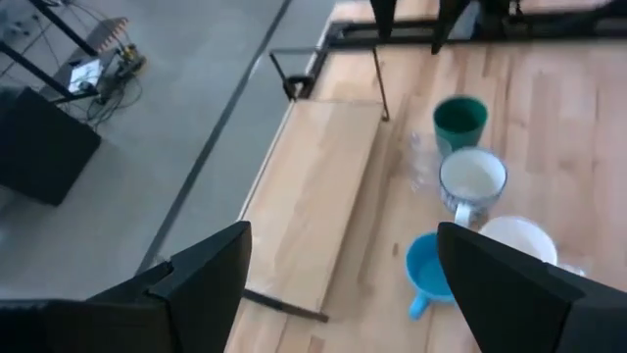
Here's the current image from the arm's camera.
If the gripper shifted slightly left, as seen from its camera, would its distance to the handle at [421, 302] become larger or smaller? larger
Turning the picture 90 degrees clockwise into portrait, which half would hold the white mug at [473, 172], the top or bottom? bottom
